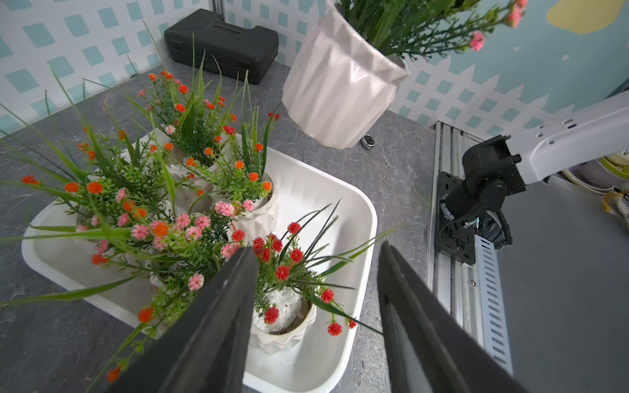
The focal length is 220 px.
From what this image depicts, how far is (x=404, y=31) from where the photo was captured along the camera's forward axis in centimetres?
19.5

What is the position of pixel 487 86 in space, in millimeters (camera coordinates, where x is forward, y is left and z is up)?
(556, -433, 246)

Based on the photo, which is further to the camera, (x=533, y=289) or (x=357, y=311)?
(x=533, y=289)

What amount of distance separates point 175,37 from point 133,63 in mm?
117

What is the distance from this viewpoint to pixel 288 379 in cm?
24.4

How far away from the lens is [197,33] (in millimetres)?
573

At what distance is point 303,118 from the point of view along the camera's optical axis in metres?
0.216

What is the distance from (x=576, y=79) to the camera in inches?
19.62

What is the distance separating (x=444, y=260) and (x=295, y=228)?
33.4 cm

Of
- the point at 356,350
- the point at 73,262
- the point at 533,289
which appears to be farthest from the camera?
the point at 533,289

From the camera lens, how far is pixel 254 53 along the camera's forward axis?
564 millimetres

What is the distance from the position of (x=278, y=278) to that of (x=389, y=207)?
0.321 m

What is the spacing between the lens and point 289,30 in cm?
62.6

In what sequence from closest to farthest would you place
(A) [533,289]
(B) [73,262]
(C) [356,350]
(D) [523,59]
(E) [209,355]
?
(E) [209,355] < (B) [73,262] < (C) [356,350] < (A) [533,289] < (D) [523,59]

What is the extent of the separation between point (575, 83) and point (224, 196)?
782 millimetres

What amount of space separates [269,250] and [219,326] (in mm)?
130

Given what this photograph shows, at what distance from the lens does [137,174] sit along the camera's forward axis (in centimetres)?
22.1

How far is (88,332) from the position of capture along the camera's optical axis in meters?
0.242

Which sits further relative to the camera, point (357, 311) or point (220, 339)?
point (357, 311)

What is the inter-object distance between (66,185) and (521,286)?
66.3cm

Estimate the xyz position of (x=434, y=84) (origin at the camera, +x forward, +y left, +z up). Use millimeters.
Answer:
(586, -313, 263)

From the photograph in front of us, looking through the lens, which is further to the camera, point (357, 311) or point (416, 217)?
point (416, 217)

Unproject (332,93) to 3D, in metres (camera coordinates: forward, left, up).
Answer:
(0.198, -0.014, 0.082)
